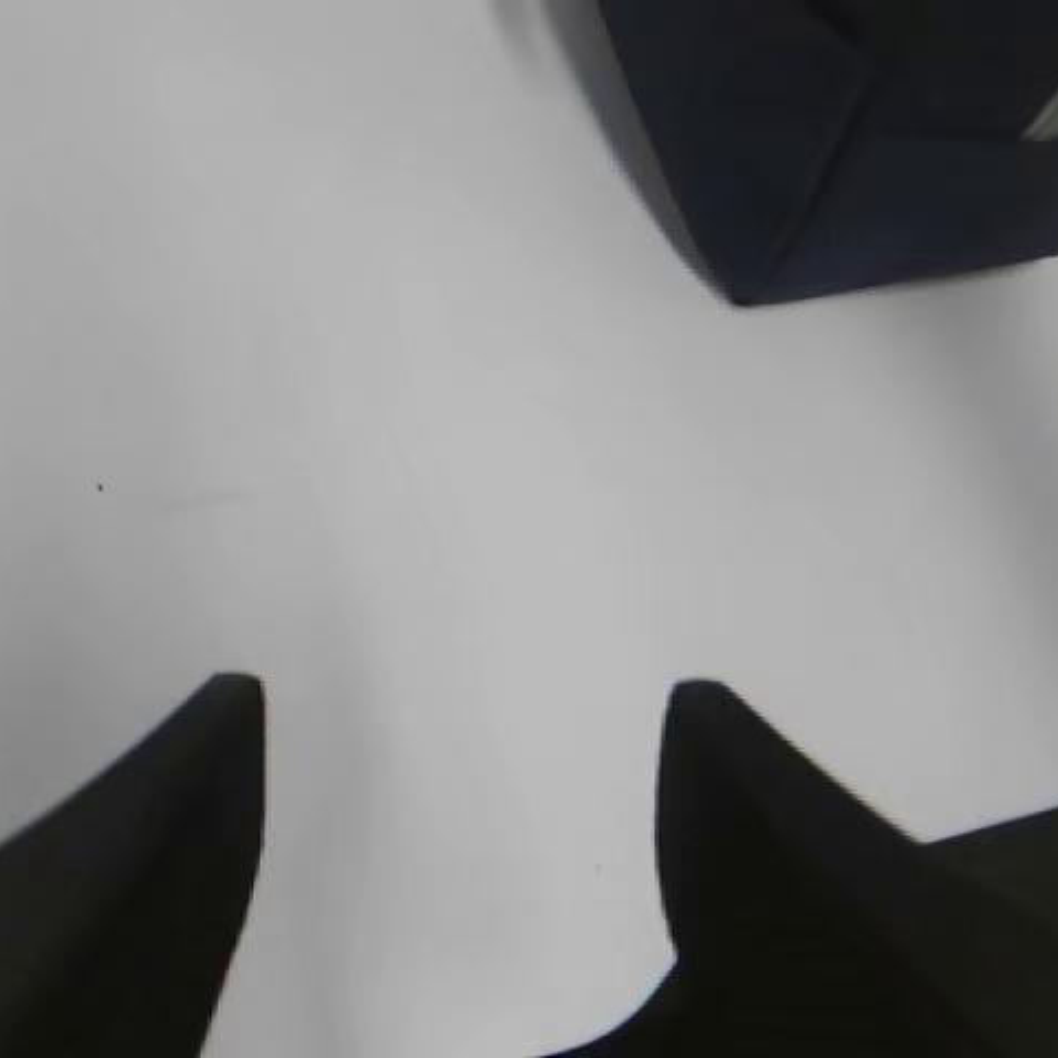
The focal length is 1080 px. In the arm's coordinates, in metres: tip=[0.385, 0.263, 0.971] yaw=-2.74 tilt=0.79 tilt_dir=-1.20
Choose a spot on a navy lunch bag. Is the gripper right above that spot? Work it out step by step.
Navy lunch bag: at (851, 155)
Spot straight below the gripper: (435, 901)
Gap right in the picture ≈ 0.115 m
Gap up in the picture ≈ 0.200 m
Picture right, in the arm's axes = (cos(yaw), sin(yaw)) = (cos(-2.74), sin(-2.74)) = (-0.920, -0.391)
Picture up, in the arm's axes = (-sin(yaw), cos(yaw)) = (0.391, -0.920)
Move = gap right × picture right + gap up × picture up = 0.115 × (-0.920, -0.391) + 0.200 × (0.391, -0.920) = (-0.028, -0.229) m
New position = tip + move = (0.385, 0.263) + (-0.028, -0.229) = (0.357, 0.034) m
Distance to move = √((-0.028)² + (-0.229)²) = 0.231 m
Lined up (within 0.02 m)? 0.231 ≥ 0.02, so no
